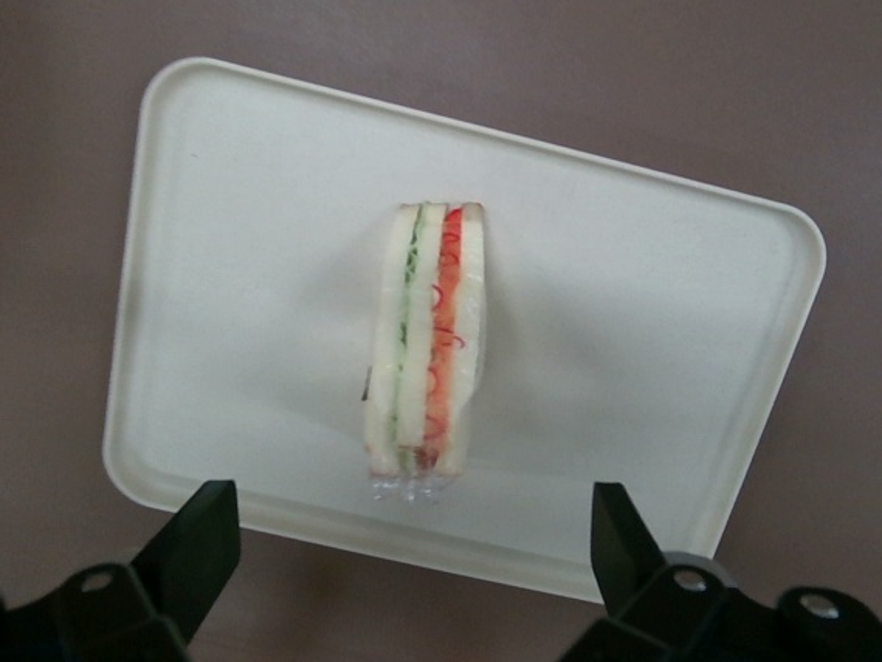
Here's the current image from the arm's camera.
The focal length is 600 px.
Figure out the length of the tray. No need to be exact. About 39 cm.
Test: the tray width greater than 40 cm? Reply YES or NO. NO.
